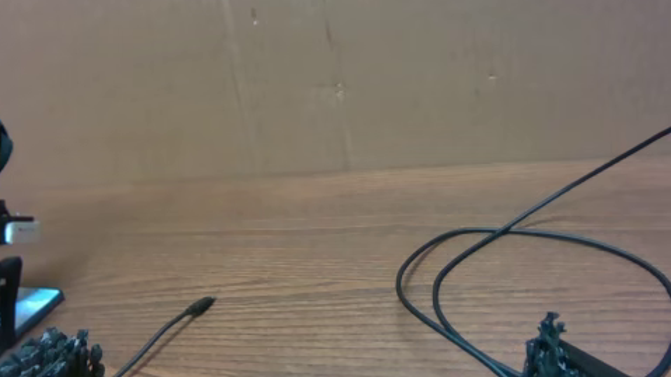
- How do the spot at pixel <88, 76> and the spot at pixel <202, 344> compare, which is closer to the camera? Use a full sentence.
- In the depth comparison of the spot at pixel <88, 76> and the spot at pixel <202, 344>, the closer one is the spot at pixel <202, 344>.
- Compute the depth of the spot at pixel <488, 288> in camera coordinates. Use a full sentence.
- Measured from the camera, the spot at pixel <488, 288> is 39.0 cm away.
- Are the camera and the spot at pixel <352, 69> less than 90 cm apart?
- yes
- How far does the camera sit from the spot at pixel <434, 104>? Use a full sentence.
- The spot at pixel <434, 104> appears at a camera distance of 59.7 cm.
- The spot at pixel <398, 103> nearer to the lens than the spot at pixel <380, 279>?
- no
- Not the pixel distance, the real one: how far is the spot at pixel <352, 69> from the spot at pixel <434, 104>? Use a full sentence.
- Measured in 3D, the distance from the spot at pixel <352, 69> to the spot at pixel <434, 104> is 11.7 cm.
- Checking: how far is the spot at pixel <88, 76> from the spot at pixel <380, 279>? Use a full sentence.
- The spot at pixel <380, 279> lies at a distance from the spot at pixel <88, 76> of about 57.5 cm.
